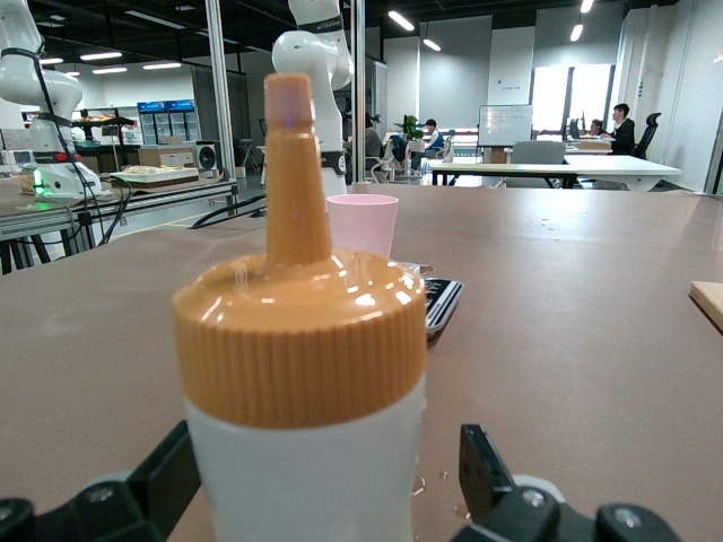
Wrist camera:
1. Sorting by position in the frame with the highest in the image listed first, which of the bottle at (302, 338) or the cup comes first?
the cup
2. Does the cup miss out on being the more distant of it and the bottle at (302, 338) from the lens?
no
